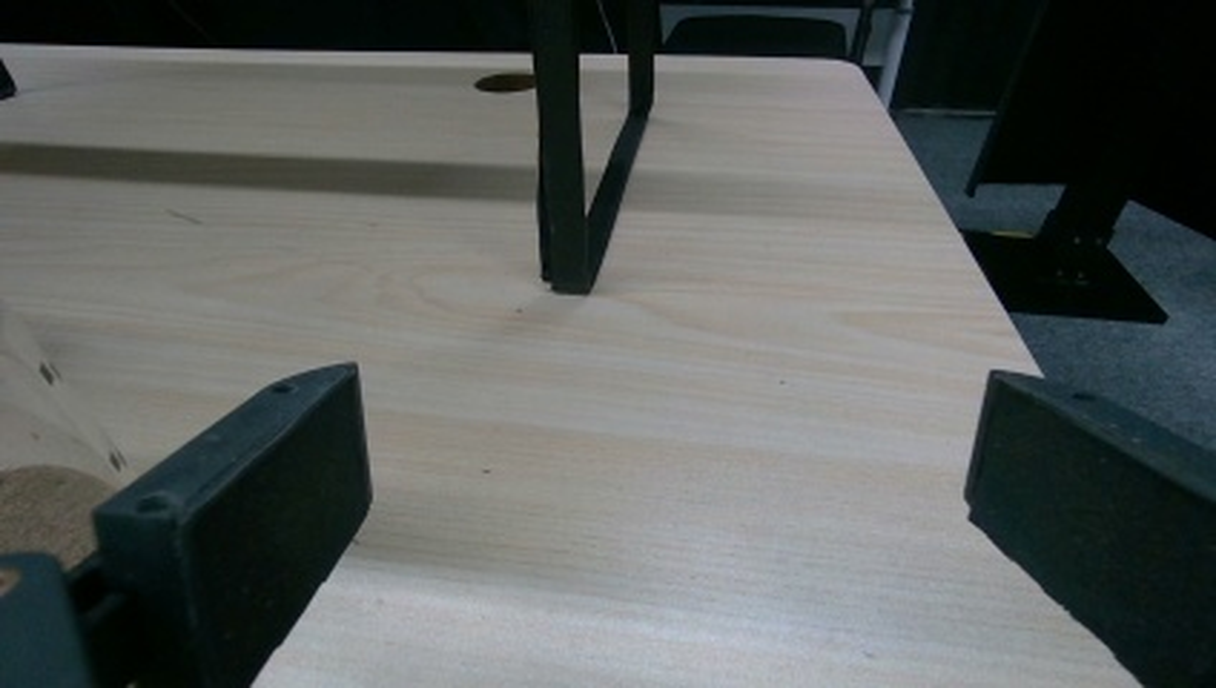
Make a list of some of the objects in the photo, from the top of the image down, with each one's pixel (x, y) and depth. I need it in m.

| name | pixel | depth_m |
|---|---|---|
| black chair | [749, 35] | 1.374 |
| black metal stand | [575, 239] | 0.210 |
| black metal stand | [1068, 268] | 1.332 |

